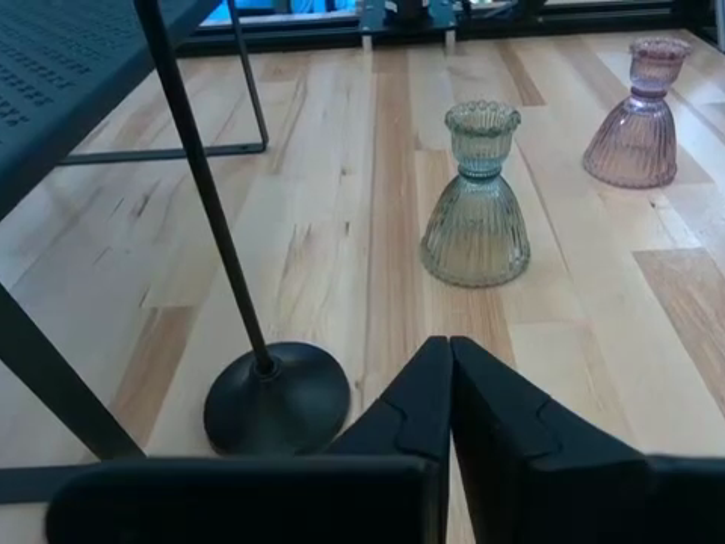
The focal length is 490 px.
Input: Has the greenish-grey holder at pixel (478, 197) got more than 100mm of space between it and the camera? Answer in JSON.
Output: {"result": true}
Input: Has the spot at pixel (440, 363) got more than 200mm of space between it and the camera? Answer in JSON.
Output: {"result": false}
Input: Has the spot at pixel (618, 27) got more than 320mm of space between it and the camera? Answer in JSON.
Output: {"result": true}
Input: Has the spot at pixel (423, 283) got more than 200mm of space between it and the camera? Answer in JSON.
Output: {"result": true}
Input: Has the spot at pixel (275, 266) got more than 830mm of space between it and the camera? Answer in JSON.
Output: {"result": false}
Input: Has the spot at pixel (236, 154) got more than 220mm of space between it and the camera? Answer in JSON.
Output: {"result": true}
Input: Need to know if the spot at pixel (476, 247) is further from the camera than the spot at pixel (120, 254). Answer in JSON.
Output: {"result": false}
